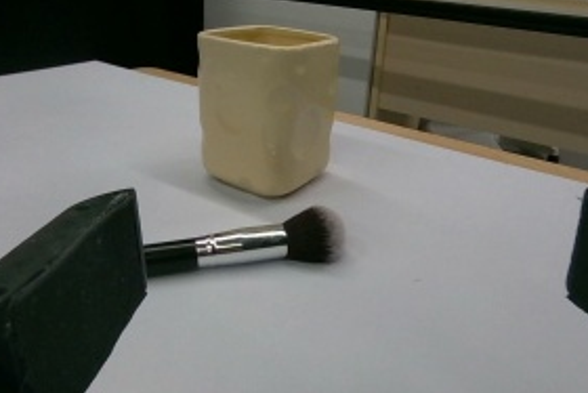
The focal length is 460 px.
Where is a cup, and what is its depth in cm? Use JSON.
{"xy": [269, 66], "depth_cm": 28.8}
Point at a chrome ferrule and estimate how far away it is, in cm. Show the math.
Location: (250, 244)
Opposite edges: (198, 251), (286, 240)
Size in pixels = √((286 − 198)² + (251 − 240)²) = 89 px
Physical size ≈ 5.0 cm
Depth = focal length × physical size / size in pixels = 460 × 5.0 / 89 = 25.8 cm
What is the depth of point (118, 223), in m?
0.081
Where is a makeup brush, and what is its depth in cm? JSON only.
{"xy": [303, 240], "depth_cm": 26.6}
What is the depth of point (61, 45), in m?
1.463
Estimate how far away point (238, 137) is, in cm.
32.0
